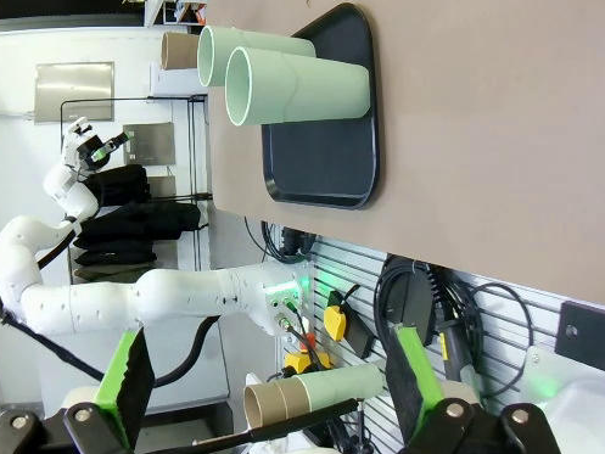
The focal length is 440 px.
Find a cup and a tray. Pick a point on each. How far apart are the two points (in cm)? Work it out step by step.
Cup: at (273, 88), depth ≈ 44.1 cm
Tray: at (319, 163), depth ≈ 63.5 cm
Difference across the image ≈ 9.2 cm
Depth difference = 63.5 − 44.1 = 19.4 cm
Total distance = √(difference across the image² + depth difference²) = √(9.2² + 19.4²) = 21.5 cm
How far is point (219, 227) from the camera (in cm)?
417.3
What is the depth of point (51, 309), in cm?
89.1
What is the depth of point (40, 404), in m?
3.89
